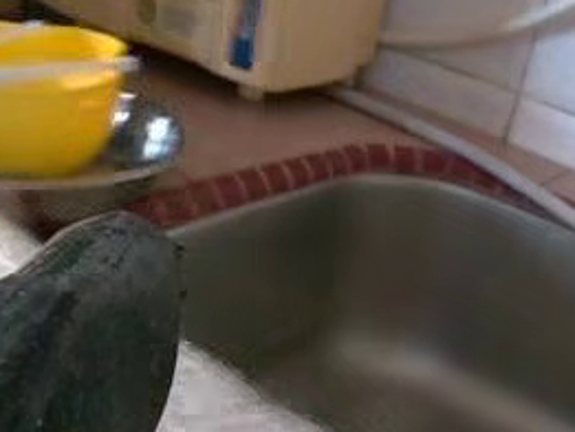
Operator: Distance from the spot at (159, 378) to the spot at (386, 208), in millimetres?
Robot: 471
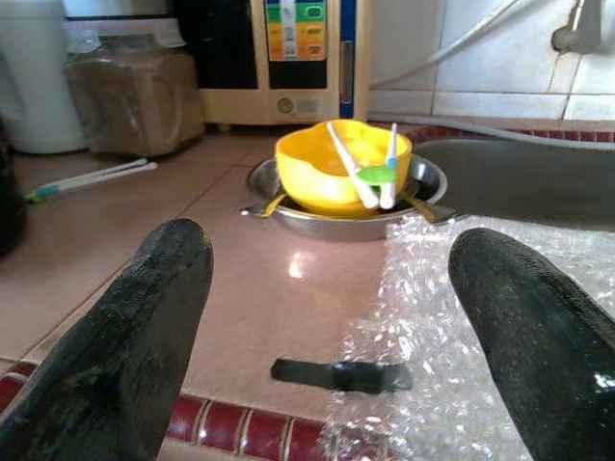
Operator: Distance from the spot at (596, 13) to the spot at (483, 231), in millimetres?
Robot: 607
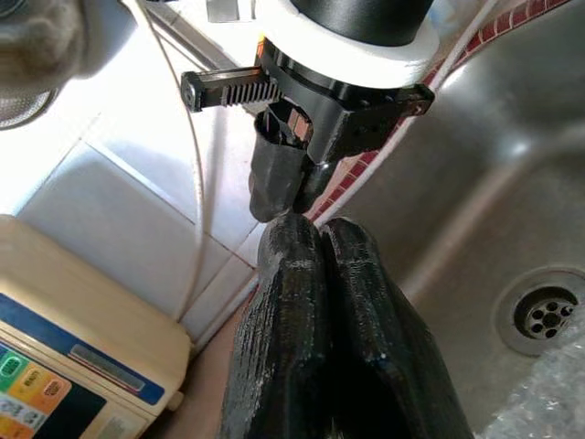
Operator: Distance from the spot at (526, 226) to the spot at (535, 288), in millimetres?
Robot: 73
